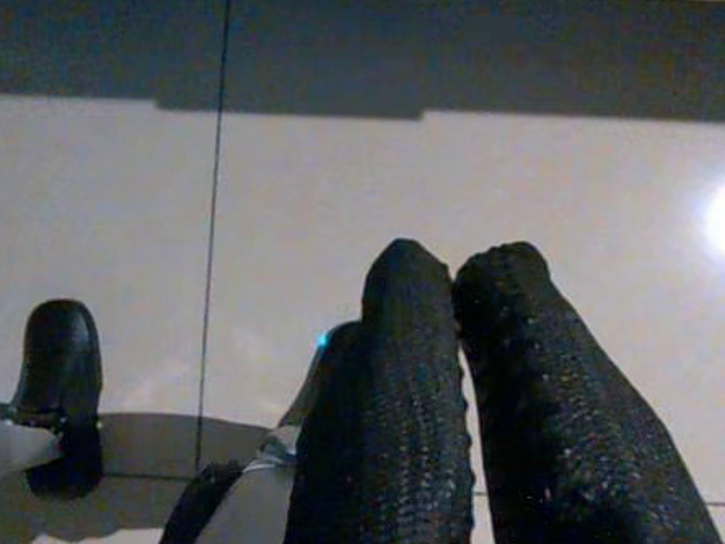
Is point <153, 438> in excess of 40 cm from the lens? True or false?
=> true
Is point <382, 337> in excess of 5 cm from the lens? True or false?
=> true
Is point <694, 235> in excess of 30 cm from the lens? True or false?
=> true
Is point <157, 90> in excess of 30 cm from the lens? True or false?
=> true
Is point <114, 365> in excess of 34 cm from the lens? True or false?
=> true
